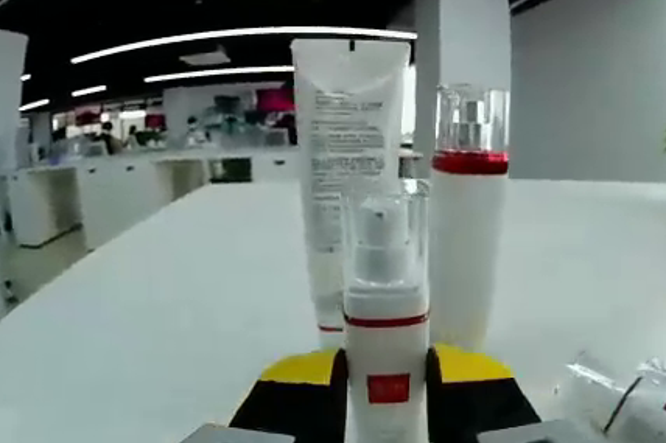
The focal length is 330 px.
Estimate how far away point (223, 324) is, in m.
0.220
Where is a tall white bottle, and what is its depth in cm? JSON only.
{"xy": [386, 342], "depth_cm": 9.4}
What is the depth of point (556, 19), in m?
2.765
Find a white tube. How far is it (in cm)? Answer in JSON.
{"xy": [349, 81], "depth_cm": 15.4}
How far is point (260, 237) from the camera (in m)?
0.430
